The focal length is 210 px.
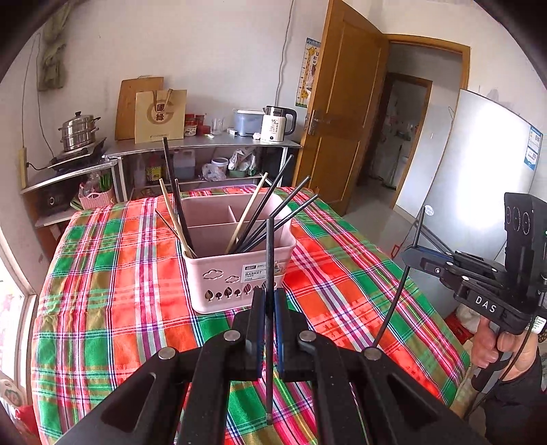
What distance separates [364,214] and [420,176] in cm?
101.4

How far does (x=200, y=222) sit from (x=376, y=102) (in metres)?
1.924

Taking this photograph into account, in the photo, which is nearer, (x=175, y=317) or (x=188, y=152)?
(x=175, y=317)

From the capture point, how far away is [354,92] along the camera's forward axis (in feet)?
3.982

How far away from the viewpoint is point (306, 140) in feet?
4.232

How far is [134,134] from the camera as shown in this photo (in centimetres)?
106.0

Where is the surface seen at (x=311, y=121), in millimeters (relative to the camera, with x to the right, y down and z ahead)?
(270, -777, 1209)

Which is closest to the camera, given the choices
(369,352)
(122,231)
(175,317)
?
(369,352)

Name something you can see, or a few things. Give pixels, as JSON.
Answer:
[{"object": "black chopstick", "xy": [270, 253]}]

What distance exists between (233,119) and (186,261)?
1494 millimetres

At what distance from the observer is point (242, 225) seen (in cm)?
27.8

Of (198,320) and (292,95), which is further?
(292,95)

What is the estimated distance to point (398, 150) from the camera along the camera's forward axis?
10.485 feet

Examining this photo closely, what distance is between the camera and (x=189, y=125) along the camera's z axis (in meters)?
1.171

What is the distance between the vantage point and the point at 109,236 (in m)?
0.369

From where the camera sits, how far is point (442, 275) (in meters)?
0.136

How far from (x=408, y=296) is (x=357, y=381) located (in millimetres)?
403

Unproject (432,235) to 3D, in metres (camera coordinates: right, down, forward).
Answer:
(0.800, -0.020, 0.813)
